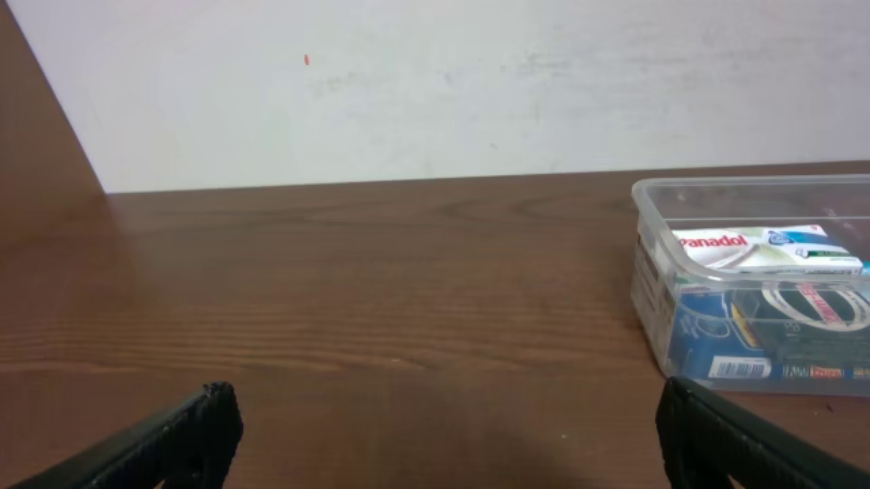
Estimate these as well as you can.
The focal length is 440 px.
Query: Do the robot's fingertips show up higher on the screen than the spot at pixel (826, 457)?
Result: yes
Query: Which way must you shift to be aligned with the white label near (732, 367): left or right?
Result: right
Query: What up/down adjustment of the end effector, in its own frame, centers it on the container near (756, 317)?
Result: down: 7.8 cm
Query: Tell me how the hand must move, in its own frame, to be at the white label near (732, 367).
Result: right: 18.8 cm; down: 12.0 cm; forward: 14.6 cm
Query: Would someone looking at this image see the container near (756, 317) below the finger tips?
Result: no
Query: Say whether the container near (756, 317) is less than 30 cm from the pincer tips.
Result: yes
